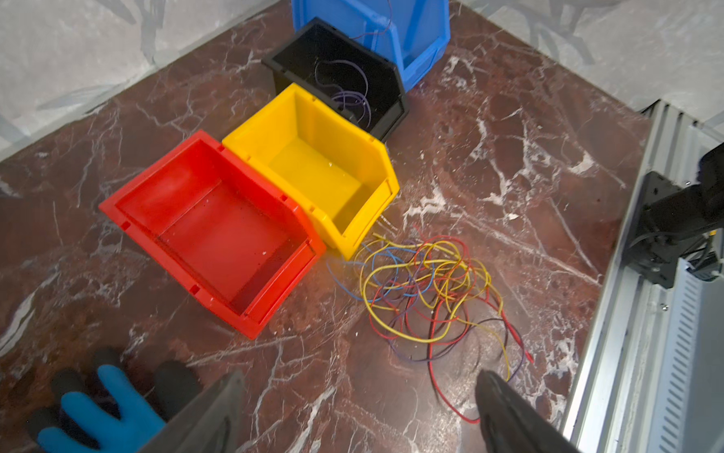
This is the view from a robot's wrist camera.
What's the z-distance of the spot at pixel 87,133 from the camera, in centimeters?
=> I'd say 36.3 cm.
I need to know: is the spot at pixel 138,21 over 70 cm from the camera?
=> no
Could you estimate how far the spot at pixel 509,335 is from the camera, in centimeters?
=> The camera is 34.4 cm from the spot at pixel 509,335.
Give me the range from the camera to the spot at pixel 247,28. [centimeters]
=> 48.8 cm, roughly.
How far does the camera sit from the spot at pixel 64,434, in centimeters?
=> 22.6 cm.
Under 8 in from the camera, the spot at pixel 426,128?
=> no
